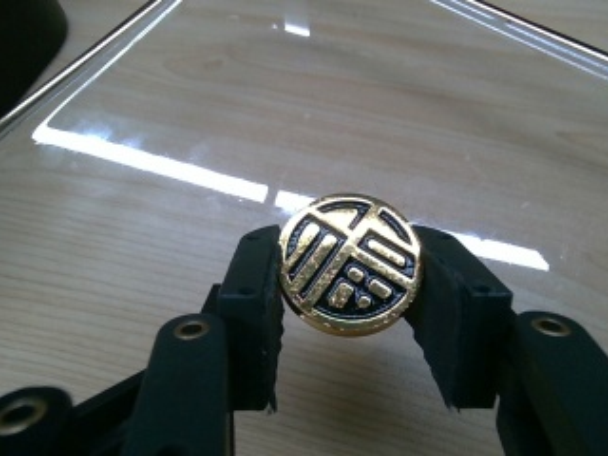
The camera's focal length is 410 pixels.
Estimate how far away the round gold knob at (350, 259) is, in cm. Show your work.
Actual span ≈ 3.1 cm
Endpoints: (350, 194), (350, 335)
Apparent span = 335 - 194 = 141 px
Depth = focal length · actual span / apparent span = 410 · 3.1 / 141 = 9.0 cm
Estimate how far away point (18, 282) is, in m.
0.148
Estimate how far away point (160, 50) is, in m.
0.205
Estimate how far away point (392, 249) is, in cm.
9.0
